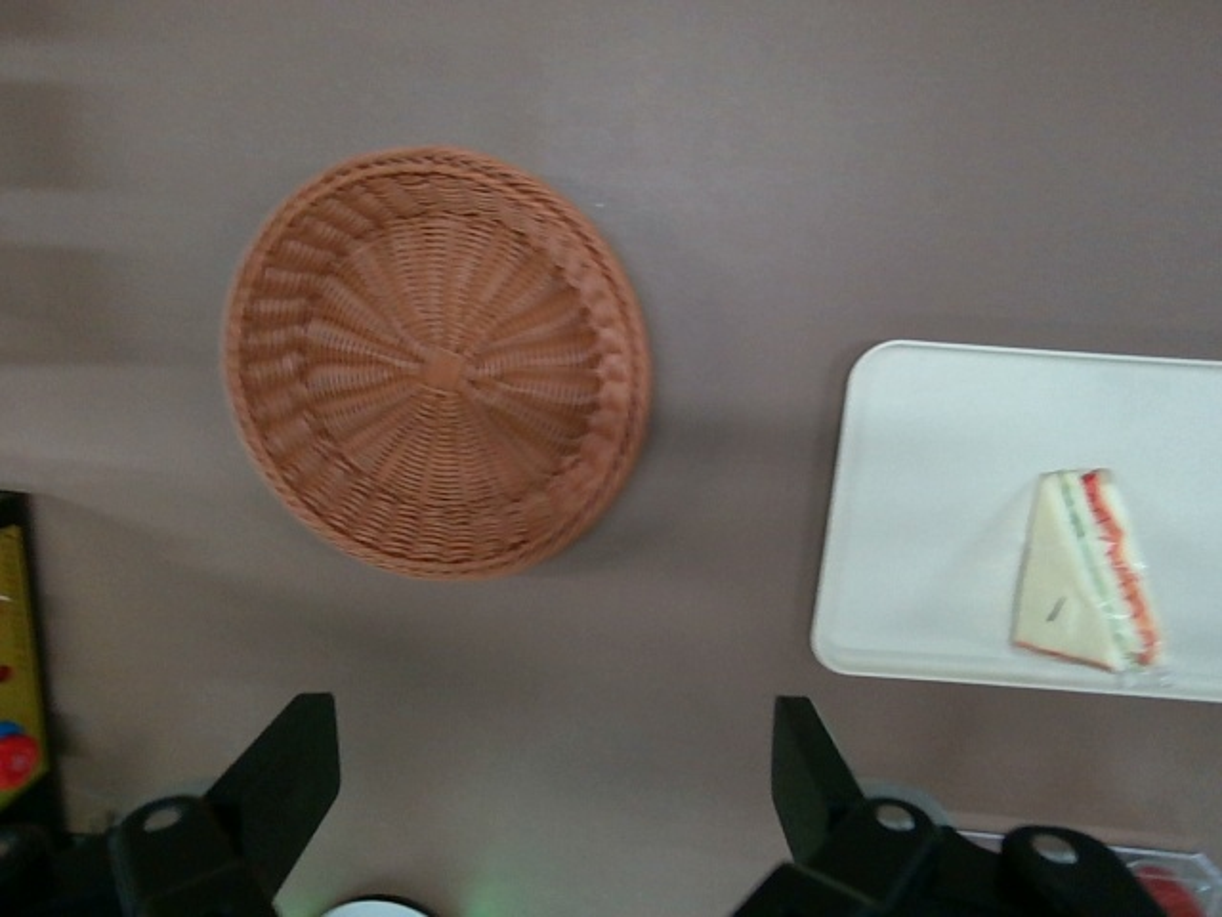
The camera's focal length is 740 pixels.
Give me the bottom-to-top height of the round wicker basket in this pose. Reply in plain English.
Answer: I'd say 61 mm.
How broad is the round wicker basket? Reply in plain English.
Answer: roughly 288 mm
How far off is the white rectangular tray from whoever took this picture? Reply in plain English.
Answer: That's 549 mm.
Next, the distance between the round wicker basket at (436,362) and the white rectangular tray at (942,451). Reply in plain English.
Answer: Looks like 379 mm.
